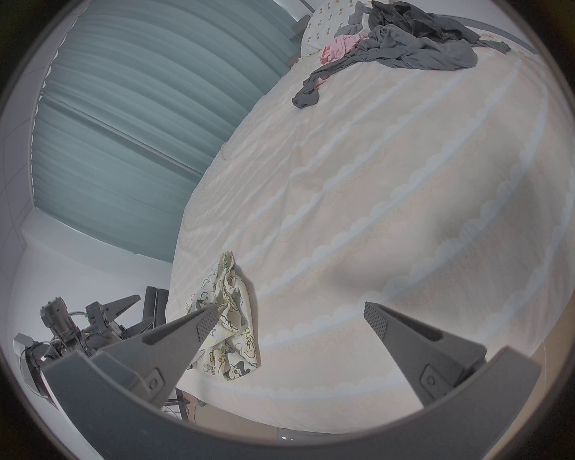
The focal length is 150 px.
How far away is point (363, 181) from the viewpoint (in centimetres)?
18.0

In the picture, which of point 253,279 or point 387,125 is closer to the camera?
point 387,125

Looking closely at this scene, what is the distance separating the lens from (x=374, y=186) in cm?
16.7

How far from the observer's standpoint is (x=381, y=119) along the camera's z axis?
18.2cm

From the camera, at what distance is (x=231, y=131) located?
1.232 meters

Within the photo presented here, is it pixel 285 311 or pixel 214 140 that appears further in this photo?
pixel 214 140

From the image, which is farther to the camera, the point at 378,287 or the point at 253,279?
the point at 253,279

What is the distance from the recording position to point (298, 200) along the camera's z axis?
0.815 ft

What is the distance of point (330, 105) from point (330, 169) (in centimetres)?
19.5

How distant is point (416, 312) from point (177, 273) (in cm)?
99.7

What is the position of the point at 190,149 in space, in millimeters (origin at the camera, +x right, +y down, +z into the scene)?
(-910, -761, 1213)

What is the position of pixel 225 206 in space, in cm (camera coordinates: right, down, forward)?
(-19.9, -7.8, 48.1)

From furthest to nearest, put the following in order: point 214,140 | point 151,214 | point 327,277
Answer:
point 151,214, point 214,140, point 327,277

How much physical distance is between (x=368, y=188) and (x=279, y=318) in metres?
0.205

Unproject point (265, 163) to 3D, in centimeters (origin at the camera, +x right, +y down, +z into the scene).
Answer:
(-5.7, -17.8, 38.7)

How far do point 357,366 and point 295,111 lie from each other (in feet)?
1.835

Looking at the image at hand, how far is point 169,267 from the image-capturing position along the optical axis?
6.687 ft

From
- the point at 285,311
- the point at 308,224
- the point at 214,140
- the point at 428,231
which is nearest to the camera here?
the point at 428,231

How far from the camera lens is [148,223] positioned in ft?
5.039

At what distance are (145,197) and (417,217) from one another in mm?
2114

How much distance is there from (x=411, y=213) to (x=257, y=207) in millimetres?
278

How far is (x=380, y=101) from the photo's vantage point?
192 millimetres

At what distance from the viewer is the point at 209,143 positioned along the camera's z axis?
1.240 m
